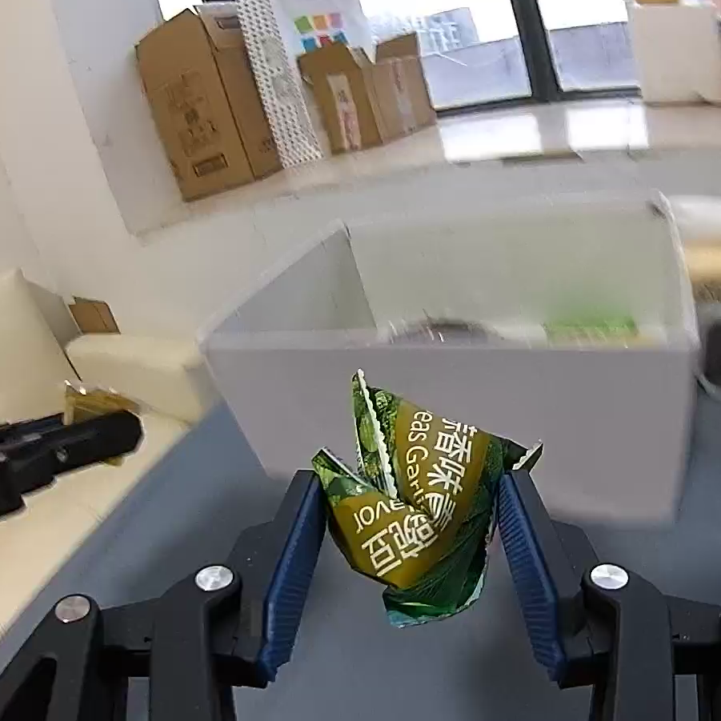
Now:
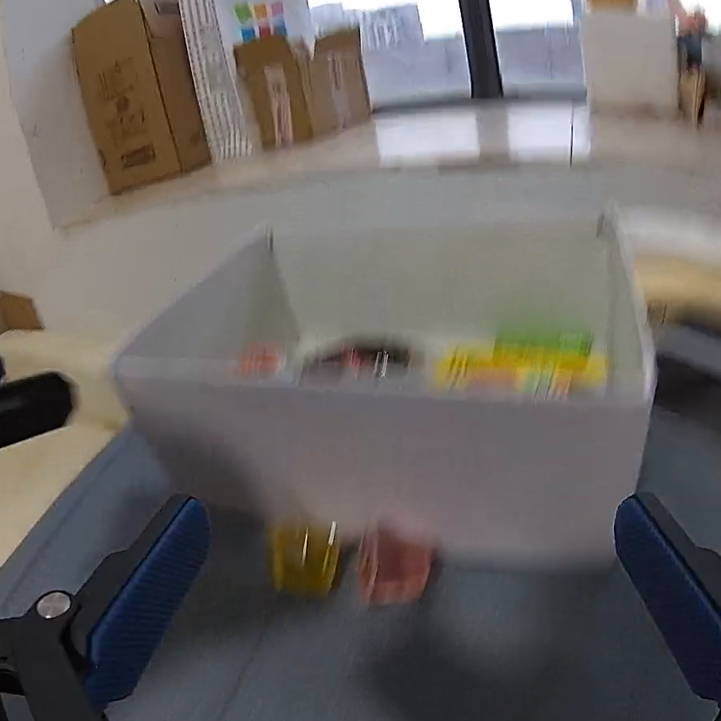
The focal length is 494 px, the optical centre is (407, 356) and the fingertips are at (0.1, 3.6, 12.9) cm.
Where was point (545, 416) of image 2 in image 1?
[598, 362]
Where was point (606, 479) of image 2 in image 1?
[656, 433]
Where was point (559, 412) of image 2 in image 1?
[610, 357]
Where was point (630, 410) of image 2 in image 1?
[673, 354]
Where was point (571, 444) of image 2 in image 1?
[625, 393]
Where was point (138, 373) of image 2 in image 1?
[230, 345]
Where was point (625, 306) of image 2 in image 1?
[672, 273]
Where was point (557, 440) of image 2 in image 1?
[612, 388]
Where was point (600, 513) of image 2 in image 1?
[655, 470]
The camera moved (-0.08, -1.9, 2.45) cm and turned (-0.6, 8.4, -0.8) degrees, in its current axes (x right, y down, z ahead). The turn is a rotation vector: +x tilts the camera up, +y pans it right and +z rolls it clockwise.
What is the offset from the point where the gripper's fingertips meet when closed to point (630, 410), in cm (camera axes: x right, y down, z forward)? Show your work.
In image 1: (673, 354)
Lens distortion: large, but it mostly cancels out here
With the camera's turn undone = (673, 354) rotated by (0.6, -8.4, 0.8) degrees = (586, 352)
Disparity in y = 352 - 410 = -58 px
Pixels from centre = 352 - 356 = -4 px
Depth = (focal length * move down - pixels from centre * move ahead) / disparity = (494 * (-1.9) - (-4) * 2.45) / (-58) = (-938.6 - (-9.8)) / (-58) = -928.8 / (-58) = 16.0 cm
Right of the camera: about 7.8 cm
Down from the camera: about 1.9 cm
From the fingertips = (right, down, depth) - fingertips = (7.8, 1.9, 16.0) - (0.1, 3.6, 12.9) = (7.7, -1.7, 3.1) cm
Would the fingertips close on that exact spot? no
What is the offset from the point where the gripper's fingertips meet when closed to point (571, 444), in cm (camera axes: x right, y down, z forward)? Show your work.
In image 1: (625, 393)
Lens distortion: large, but it mostly cancels out here
With the camera's turn undone = (625, 393) rotated by (0.6, -8.4, 0.8) degrees = (543, 388)
Disparity in y = 388 - 444 = -56 px
Pixels from centre = 388 - 356 = 32 px
Depth = (focal length * move down - pixels from centre * move ahead) / disparity = (494 * (-1.9) - 32 * 2.45) / (-56) = (-938.6 - 78.4) / (-56) = -1017 / (-56) = 18.2 cm
Right of the camera: about 6.4 cm
Down from the camera: about 3.4 cm
From the fingertips = (right, down, depth) - fingertips = (6.4, 3.4, 18.2) - (0.1, 3.6, 12.9) = (6.3, -0.2, 5.3) cm
Would the fingertips close on that exact spot? no
